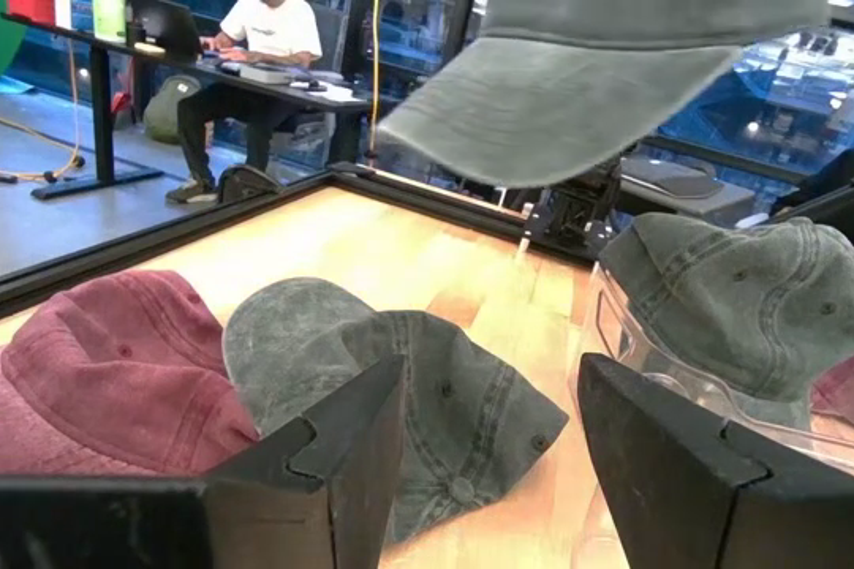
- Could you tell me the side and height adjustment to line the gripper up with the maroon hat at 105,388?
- 167 mm to the left and 71 mm down in the tool frame.
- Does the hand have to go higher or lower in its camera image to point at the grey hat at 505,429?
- Down.
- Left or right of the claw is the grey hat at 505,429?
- The grey hat at 505,429? right.
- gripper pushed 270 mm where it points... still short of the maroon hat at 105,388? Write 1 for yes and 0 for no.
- 0
